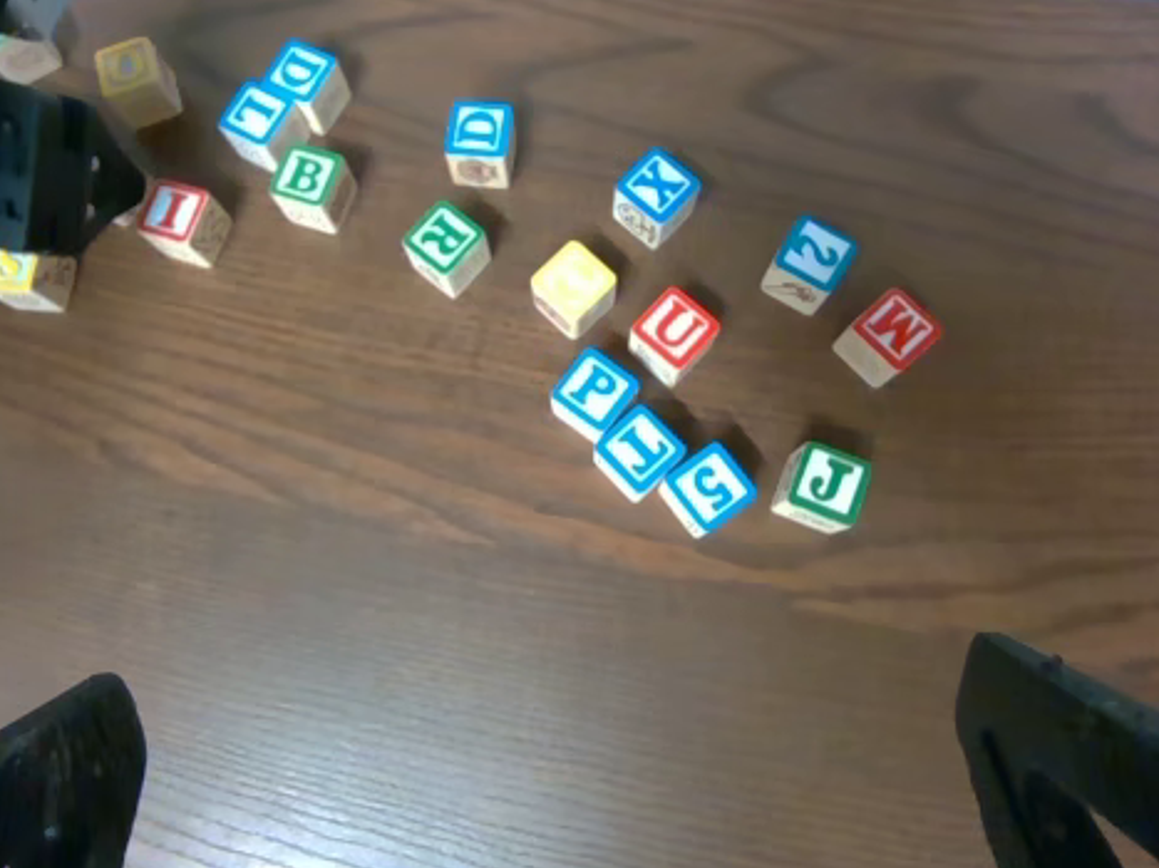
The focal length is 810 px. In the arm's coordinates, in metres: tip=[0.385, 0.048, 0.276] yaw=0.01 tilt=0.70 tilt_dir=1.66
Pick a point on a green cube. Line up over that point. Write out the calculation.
Green cube: pixel (822, 487)
Spot straight below the gripper: (565, 672)
Error right in the image ≈ 0.111 m
Error up in the image ≈ 0.079 m
Image right, in the arm's axes = (cos(yaw), sin(yaw)) = (cos(0.01), sin(0.01)) = (1.000, 0.010)
Image up, in the arm's axes = (-sin(yaw), cos(yaw)) = (-0.010, 1.000)
Move = error right · image right + error up · image up = 0.111 · (1.000, 0.010) + 0.079 · (-0.010, 1.000) = (0.110, 0.080) m
New position = tip + move = (0.385, 0.048) + (0.110, 0.080) = (0.495, 0.128) m
Distance to move = √(0.110² + 0.080²) = 0.136 m
Lined up already (within 0.02 m)? 0.136 ≥ 0.02, so no
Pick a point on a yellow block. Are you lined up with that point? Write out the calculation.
Yellow block: pixel (574, 281)
Spot straight below the gripper: (565, 672)
Error right in the image ≈ 0.005 m
Error up in the image ≈ 0.176 m
Image right, in the arm's axes = (cos(yaw), sin(yaw)) = (cos(0.01), sin(0.01)) = (1.000, 0.010)
Image up, in the arm's axes = (-sin(yaw), cos(yaw)) = (-0.010, 1.000)
Move = error right · image right + error up · image up = 0.005 · (1.000, 0.010) + 0.176 · (-0.010, 1.000) = (0.003, 0.176) m
New position = tip + move = (0.385, 0.048) + (0.003, 0.176) = (0.388, 0.224) m
Distance to move = √(0.003² + 0.176²) = 0.176 m
Lined up (within 0.02 m)? 0.176 ≥ 0.02, so no
